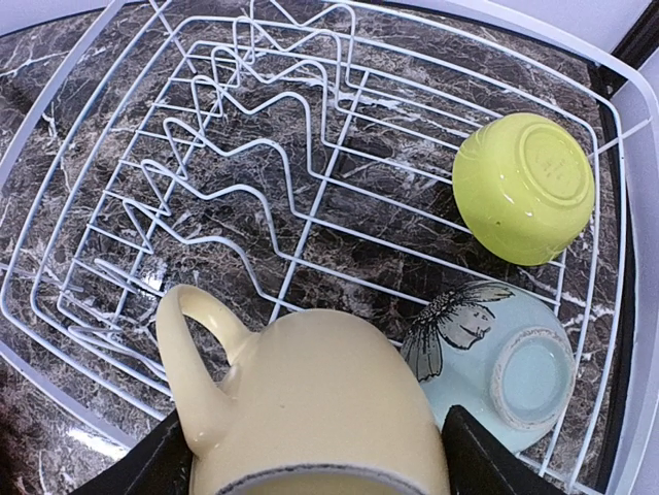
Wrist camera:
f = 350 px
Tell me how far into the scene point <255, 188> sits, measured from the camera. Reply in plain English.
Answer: Looking through the camera, point <255, 188> is about 27.0 centimetres away.
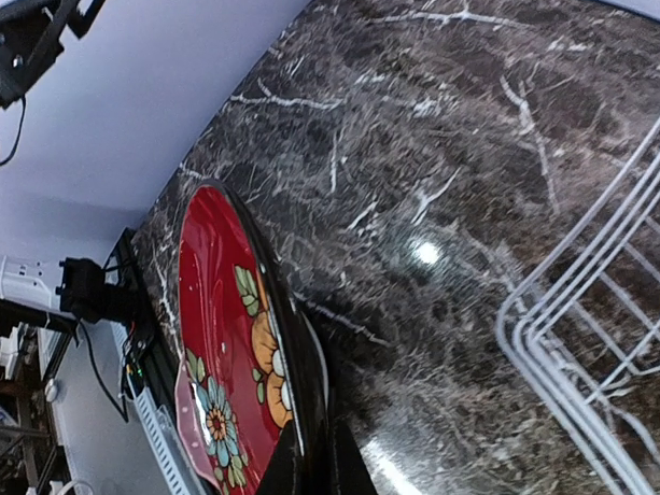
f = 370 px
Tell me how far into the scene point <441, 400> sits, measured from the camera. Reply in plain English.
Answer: Looking through the camera, point <441, 400> is about 27.8 centimetres away.
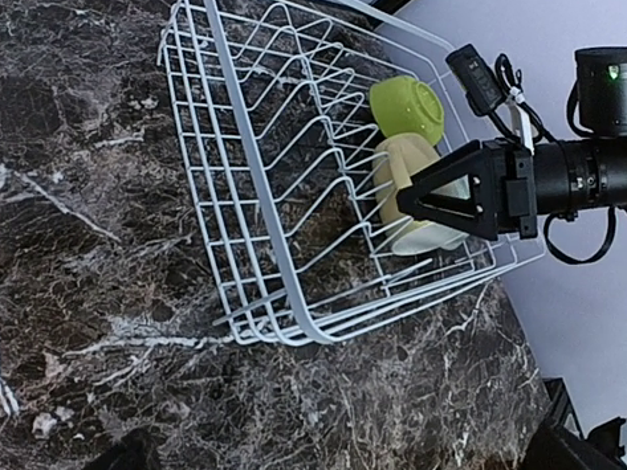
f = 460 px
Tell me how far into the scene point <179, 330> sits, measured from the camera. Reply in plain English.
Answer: Looking through the camera, point <179, 330> is about 29.9 centimetres away.
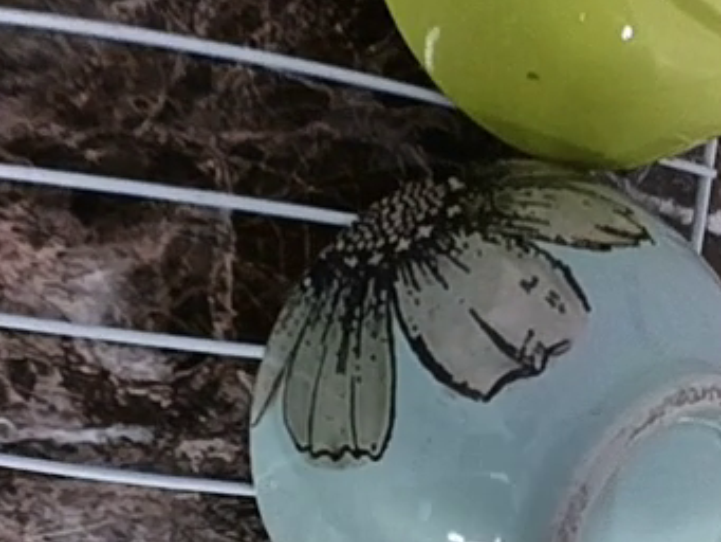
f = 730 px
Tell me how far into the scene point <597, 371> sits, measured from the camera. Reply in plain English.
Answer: Looking through the camera, point <597, 371> is about 10.8 centimetres away.
